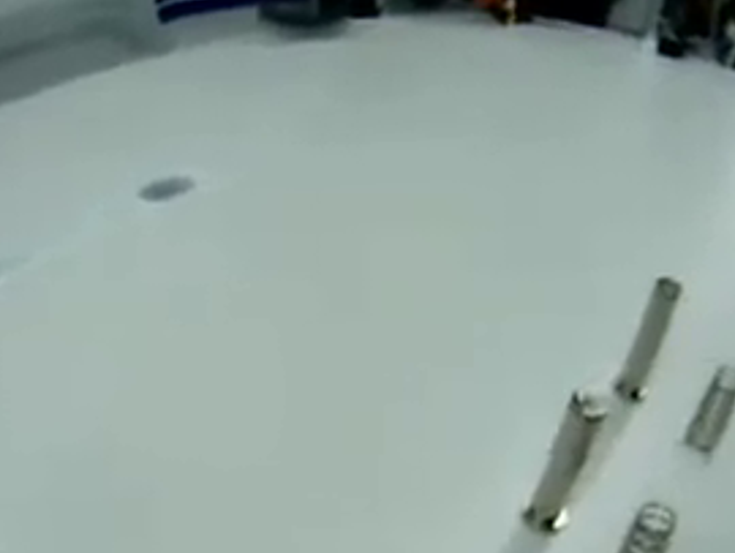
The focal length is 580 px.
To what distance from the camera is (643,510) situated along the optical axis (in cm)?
17.2

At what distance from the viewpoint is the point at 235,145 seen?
489mm

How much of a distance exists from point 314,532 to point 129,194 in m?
0.318

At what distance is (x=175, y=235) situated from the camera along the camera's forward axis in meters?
0.349

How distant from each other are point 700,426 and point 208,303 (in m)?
0.240

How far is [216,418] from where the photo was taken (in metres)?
0.221

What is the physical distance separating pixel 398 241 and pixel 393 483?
0.176m

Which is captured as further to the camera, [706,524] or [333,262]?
[333,262]

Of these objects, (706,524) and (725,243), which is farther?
(725,243)

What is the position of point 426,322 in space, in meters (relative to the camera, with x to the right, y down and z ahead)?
(0.028, 0.022, 0.277)

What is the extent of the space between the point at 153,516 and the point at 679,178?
1.657 feet

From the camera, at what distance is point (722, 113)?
2.545ft

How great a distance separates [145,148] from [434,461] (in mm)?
414

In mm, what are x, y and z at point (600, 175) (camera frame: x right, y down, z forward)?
(196, -91, 460)

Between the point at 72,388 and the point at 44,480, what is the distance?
0.053 metres

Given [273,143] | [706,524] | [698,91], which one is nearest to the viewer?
[706,524]

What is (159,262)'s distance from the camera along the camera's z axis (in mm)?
323

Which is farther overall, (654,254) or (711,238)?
(711,238)

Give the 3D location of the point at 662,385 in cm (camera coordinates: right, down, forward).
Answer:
(13.9, 4.6, 24.2)

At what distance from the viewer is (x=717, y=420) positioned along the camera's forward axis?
211 millimetres

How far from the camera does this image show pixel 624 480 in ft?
0.645

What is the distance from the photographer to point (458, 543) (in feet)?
0.572

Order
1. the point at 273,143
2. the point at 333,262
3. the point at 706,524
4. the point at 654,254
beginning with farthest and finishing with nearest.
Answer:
the point at 273,143, the point at 654,254, the point at 333,262, the point at 706,524
